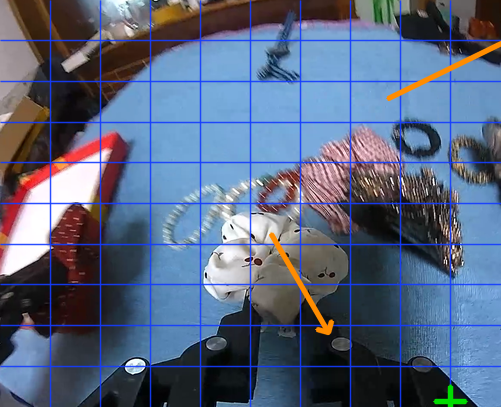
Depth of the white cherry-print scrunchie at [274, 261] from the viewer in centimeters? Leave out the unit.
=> 12.0
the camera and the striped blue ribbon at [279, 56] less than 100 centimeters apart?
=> yes
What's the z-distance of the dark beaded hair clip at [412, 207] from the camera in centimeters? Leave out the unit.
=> 13.2
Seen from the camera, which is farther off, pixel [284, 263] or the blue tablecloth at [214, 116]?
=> blue tablecloth at [214, 116]
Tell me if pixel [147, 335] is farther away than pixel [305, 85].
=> no
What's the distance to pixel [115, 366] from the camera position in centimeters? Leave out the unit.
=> 16.6
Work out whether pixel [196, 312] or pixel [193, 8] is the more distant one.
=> pixel [193, 8]
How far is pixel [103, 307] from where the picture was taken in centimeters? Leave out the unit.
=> 20.3
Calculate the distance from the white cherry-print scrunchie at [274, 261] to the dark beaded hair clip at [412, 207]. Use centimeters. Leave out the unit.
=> 8.7
